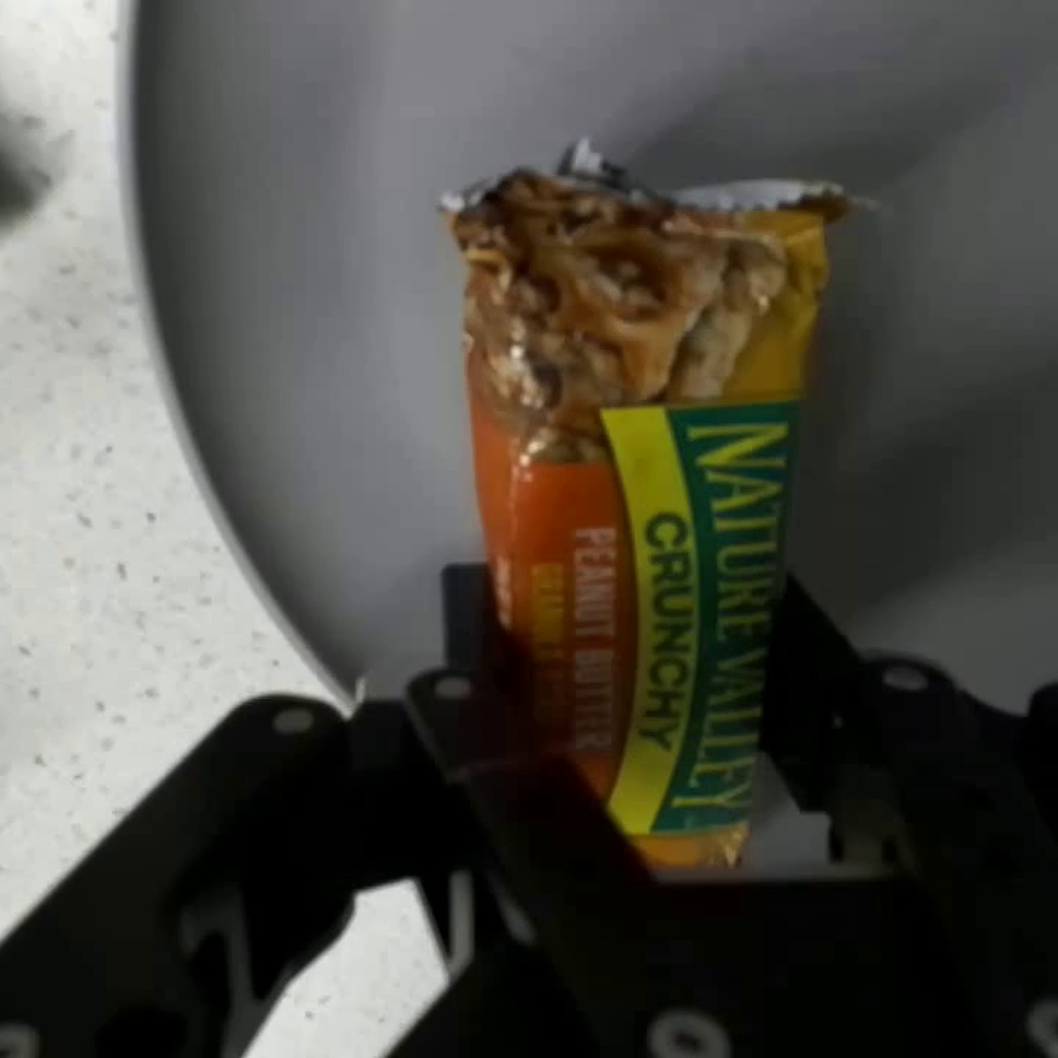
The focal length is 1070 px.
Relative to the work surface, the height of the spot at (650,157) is 0.0 centimetres.
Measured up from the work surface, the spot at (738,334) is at 4.3 centimetres.
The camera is 17.1 centimetres above the work surface.
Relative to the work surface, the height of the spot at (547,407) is 4.4 centimetres.
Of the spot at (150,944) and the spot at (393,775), the spot at (150,944) is higher.
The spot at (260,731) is 7.5 centimetres above the work surface.
